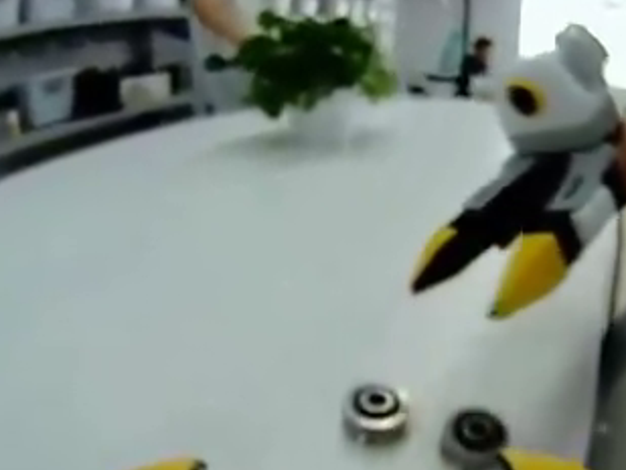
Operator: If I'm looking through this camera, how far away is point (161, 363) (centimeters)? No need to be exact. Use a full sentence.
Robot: In camera coordinates, point (161, 363) has a depth of 31 cm.
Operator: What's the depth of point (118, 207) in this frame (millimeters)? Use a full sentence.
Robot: Point (118, 207) lies at roughly 626 mm from the camera.
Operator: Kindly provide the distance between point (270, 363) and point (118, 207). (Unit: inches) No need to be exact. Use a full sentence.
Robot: Between point (270, 363) and point (118, 207), the distance is 17 in.
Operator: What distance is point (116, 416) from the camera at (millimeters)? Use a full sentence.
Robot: Point (116, 416) has a depth from the camera of 257 mm.
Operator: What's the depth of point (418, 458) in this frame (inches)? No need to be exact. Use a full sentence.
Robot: Seen from the camera, point (418, 458) lies at a depth of 9 in.
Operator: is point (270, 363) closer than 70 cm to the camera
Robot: yep
